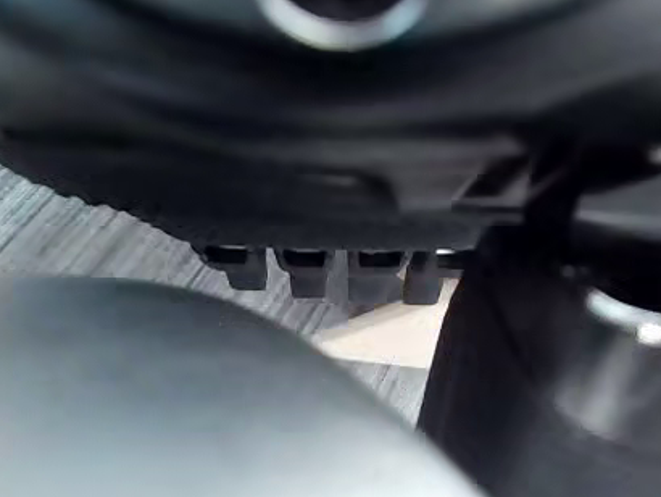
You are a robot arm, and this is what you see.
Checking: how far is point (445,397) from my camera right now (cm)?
5.5 centimeters
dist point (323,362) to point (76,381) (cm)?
4.1 centimeters
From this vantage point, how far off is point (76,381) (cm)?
7.6 centimeters
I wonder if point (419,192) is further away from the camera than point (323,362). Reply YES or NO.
NO
